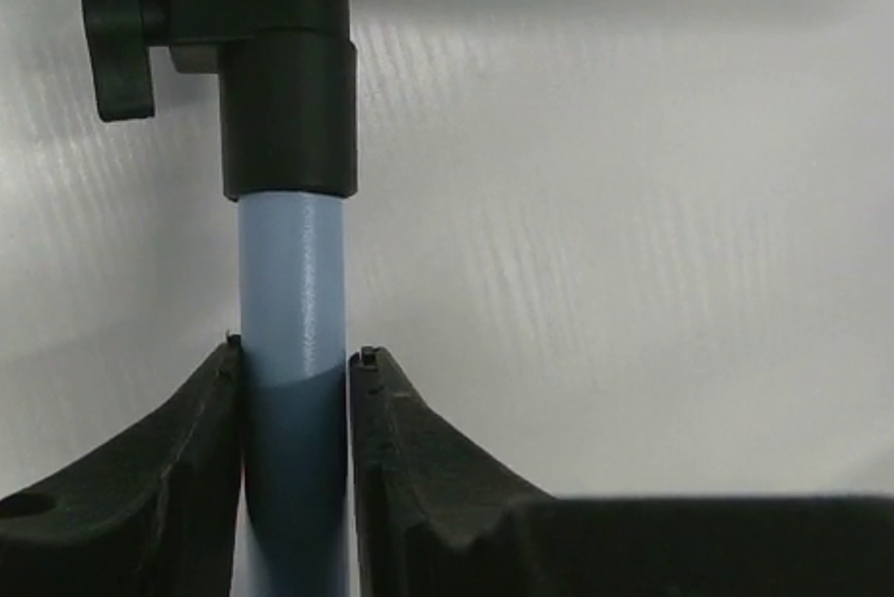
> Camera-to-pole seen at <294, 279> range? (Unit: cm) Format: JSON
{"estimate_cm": 13.0}
